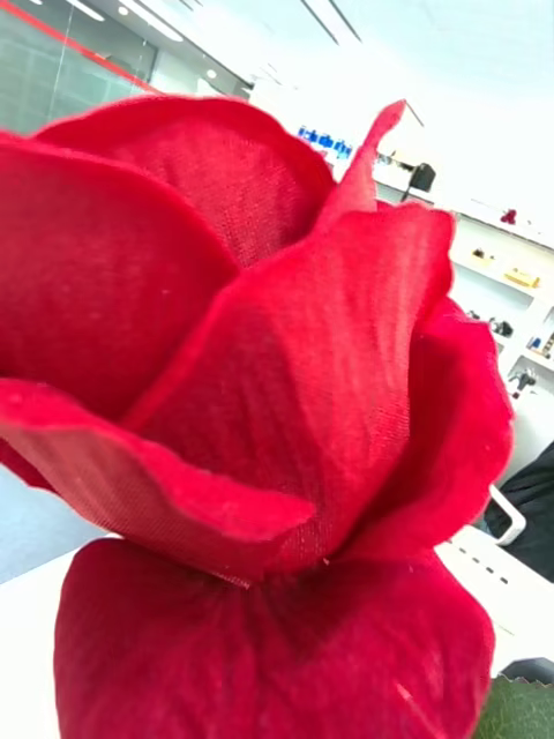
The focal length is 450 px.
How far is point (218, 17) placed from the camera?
4.978 m

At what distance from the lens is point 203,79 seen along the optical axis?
5.616 metres

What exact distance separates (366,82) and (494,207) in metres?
1.916

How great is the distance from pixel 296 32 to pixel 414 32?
1354 mm

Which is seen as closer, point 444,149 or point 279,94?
point 444,149

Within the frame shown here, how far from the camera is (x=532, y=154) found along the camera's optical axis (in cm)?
454.9

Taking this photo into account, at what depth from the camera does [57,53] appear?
15.033 ft

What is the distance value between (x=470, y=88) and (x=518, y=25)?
0.820 metres

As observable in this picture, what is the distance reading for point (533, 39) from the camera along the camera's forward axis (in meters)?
3.392

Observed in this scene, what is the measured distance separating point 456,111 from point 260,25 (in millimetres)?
2274

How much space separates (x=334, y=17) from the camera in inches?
164.71

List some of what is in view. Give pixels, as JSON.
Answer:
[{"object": "red flowers", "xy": [266, 405]}]

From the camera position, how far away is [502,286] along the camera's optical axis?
4.794 meters

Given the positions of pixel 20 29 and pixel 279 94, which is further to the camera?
pixel 279 94

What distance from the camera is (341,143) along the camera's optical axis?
5.190 meters

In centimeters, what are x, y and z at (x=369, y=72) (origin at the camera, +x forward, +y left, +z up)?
(463.9, -98.7, 308.3)

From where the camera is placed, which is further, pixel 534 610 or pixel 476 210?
pixel 476 210

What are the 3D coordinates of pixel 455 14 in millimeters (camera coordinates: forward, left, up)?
(3531, -1426, 2806)
